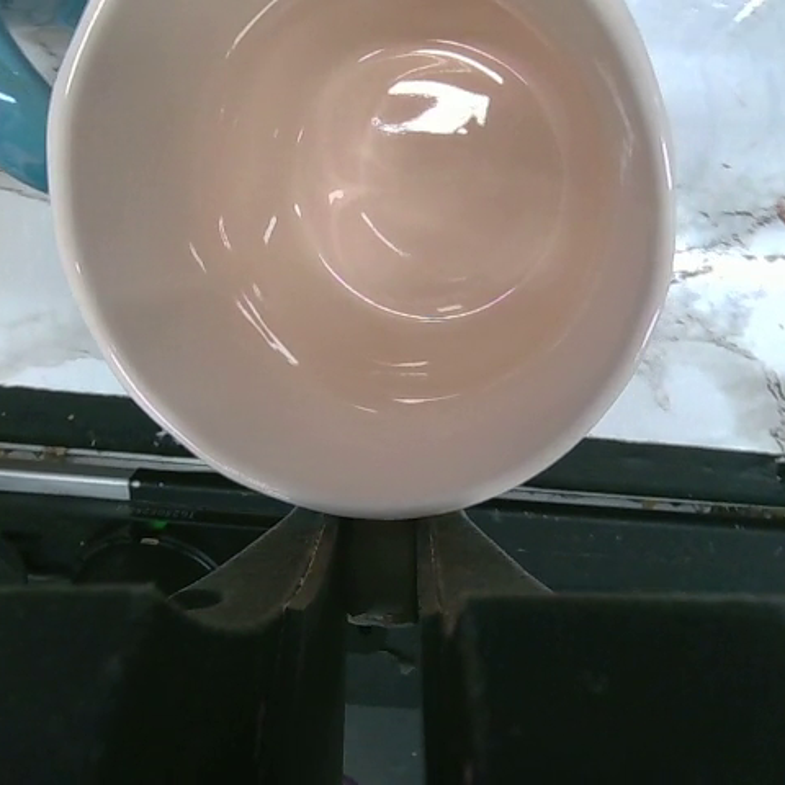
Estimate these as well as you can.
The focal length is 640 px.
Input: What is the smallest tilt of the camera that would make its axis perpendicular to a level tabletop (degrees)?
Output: 28 deg.
